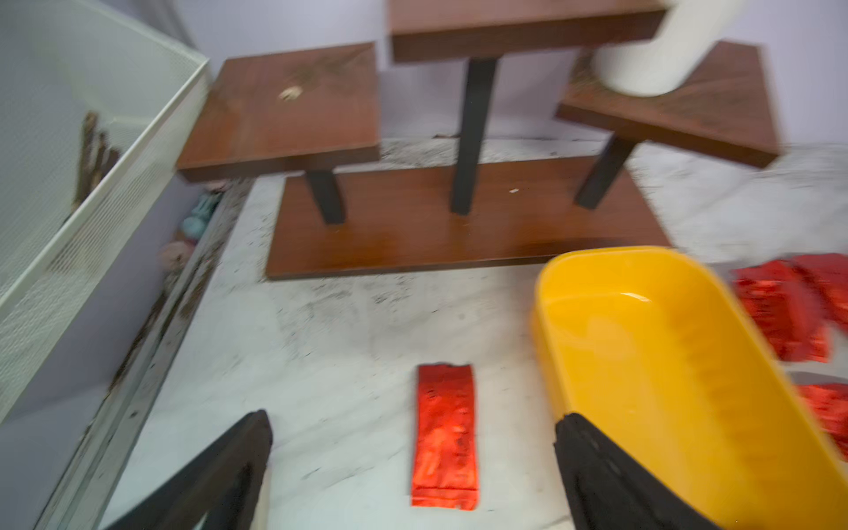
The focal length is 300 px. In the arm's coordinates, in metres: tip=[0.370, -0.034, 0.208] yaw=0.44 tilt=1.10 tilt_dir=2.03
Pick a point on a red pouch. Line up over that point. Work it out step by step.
Red pouch: pixel (444, 435)
Going straight down, the gripper lands at: (424, 470)
Error right in the picture ≈ 0.017 m
Error up in the picture ≈ 0.022 m
Picture right, in the arm's axes = (cos(yaw), sin(yaw)) = (cos(0.44), sin(0.44)) = (0.905, 0.426)
Picture up, in the arm's axes = (-sin(yaw), cos(yaw)) = (-0.426, 0.905)
Move = error right × picture right + error up × picture up = 0.017 × (0.905, 0.426) + 0.022 × (-0.426, 0.905) = (0.006, 0.027) m
Goal = tip + move = (0.370, -0.034) + (0.006, 0.027) = (0.376, -0.007) m
Length of the move = √(0.006² + 0.027²) = 0.028 m
Lined up before the move (within 0.02 m)? 0.028 ≥ 0.02, so no
